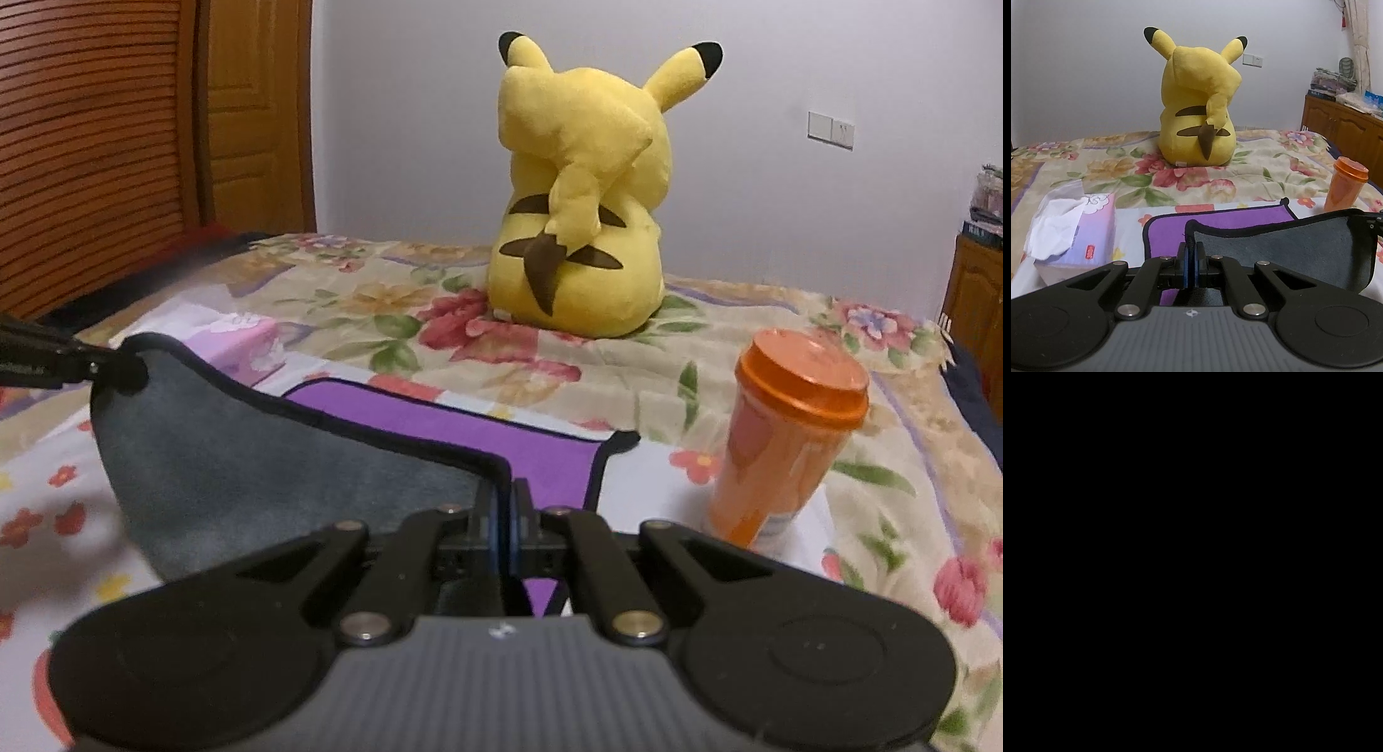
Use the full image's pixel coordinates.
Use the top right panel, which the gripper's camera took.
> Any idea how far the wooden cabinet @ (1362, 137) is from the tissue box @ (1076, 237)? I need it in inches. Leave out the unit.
64.3
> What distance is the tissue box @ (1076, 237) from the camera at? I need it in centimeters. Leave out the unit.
22.3
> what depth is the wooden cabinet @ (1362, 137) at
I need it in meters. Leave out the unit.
1.120
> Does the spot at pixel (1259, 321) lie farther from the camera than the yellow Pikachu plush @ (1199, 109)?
No
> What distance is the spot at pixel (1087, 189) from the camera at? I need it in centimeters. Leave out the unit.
47.8
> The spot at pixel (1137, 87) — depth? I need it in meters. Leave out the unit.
1.349
